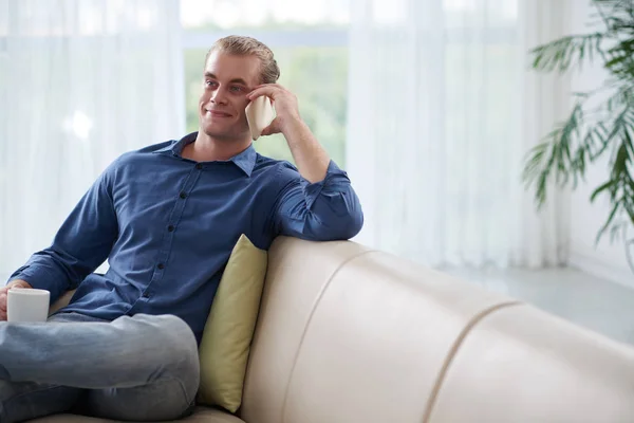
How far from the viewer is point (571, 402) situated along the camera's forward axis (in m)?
1.30

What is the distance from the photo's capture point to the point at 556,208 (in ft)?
17.7

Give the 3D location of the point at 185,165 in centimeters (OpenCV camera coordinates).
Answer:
(-35, -12, 242)

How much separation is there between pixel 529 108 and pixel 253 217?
11.1 ft

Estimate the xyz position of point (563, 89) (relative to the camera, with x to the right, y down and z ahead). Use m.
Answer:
(1.43, -0.71, 5.33)

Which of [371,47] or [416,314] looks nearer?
[416,314]

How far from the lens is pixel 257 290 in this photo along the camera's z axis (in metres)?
2.15

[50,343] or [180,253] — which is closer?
[50,343]

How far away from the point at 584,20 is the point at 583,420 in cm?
424

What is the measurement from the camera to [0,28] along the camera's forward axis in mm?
4582

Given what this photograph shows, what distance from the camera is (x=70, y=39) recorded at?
4.67 metres

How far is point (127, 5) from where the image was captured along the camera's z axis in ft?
15.4

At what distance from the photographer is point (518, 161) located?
536cm

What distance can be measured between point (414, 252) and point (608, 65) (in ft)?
6.70

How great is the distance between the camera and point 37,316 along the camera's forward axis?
1.98 metres

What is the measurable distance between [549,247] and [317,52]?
177cm

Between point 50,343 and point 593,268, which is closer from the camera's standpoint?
point 50,343

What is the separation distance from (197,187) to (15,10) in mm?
2681

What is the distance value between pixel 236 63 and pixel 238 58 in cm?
2

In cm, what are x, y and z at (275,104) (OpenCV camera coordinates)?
(-11, -28, 238)

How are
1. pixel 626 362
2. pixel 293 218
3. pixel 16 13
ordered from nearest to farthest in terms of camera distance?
pixel 626 362 < pixel 293 218 < pixel 16 13

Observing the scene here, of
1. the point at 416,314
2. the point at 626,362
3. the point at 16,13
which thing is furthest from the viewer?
the point at 16,13

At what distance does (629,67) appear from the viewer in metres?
3.53
